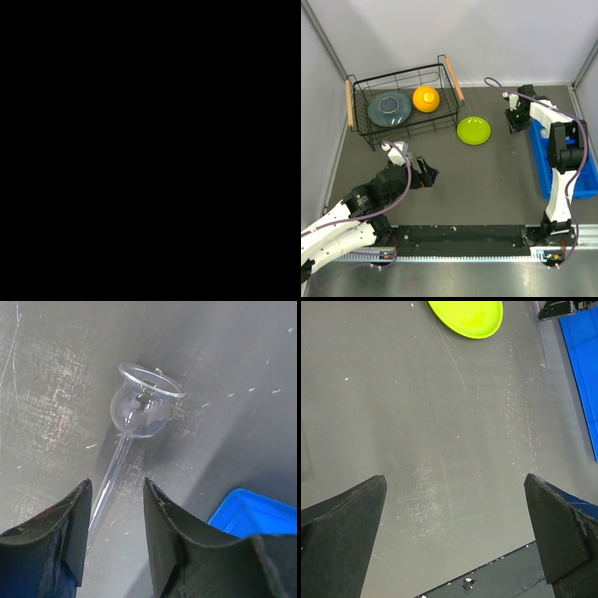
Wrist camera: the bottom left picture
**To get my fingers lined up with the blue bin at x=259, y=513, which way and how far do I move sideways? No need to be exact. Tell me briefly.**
Something like 8cm right.

